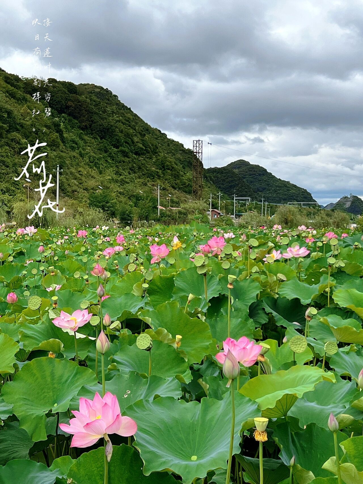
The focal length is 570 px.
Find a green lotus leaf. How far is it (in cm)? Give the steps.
Pixel: (132, 390)
Edge pixels: (72, 399), (180, 385)
Span in the image = sqrt((180 - 72)^2 + (399 - 385)^2) = 109 px
Actual span: about 42.5 cm
Distance = focal length * actual span / span in the image = 570 * 42.5 / 109 = 222.2 cm
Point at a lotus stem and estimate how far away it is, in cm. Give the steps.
Pixel: (229, 314)
Edge pixels: (229, 287), (229, 337)
Span in the image = 337 - 287 = 50 px
Actual span: about 23.0 cm
Distance = focal length * actual span / span in the image = 570 * 23.0 / 50 = 262.2 cm
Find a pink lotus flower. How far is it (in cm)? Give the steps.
Pixel: (98, 420)
Edge pixels: (62, 429), (129, 416)
Span in the image = sqrt((129 - 62)^2 + (429 - 416)^2) = 68 px
Actual span: about 20.0 cm
Distance = focal length * actual span / span in the image = 570 * 20.0 / 68 = 167.6 cm
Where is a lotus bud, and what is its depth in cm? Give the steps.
Pixel: (231, 368)
Edge pixels: (229, 350), (229, 385)
Span in the image = 385 - 350 = 35 px
Actual span: about 11.4 cm
Distance = focal length * actual span / span in the image = 570 * 11.4 / 35 = 185.7 cm
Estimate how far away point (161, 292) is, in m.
3.76
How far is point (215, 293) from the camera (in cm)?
342.2
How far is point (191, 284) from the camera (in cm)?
364.0
